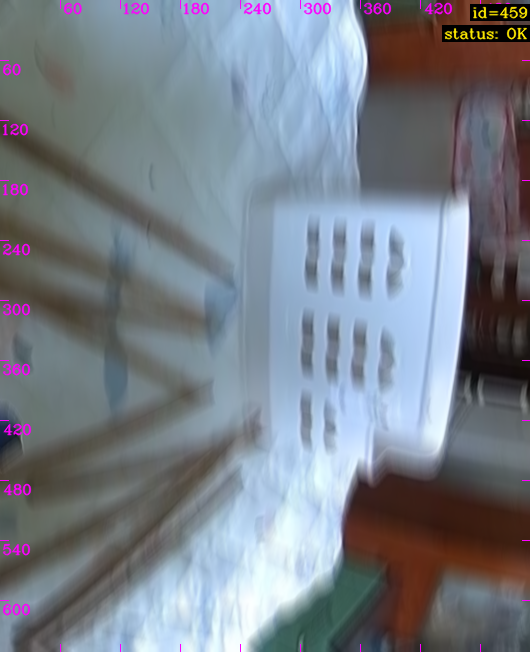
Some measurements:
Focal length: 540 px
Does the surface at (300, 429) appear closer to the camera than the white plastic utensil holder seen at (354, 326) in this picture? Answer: nope
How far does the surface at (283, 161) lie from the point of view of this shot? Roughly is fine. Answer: 16 in
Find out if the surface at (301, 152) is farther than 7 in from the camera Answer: yep
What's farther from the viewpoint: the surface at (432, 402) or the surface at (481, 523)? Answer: the surface at (481, 523)
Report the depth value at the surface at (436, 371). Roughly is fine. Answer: 15 in
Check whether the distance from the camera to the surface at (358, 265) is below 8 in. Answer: nope
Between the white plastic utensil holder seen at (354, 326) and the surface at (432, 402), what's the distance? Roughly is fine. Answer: 4 in
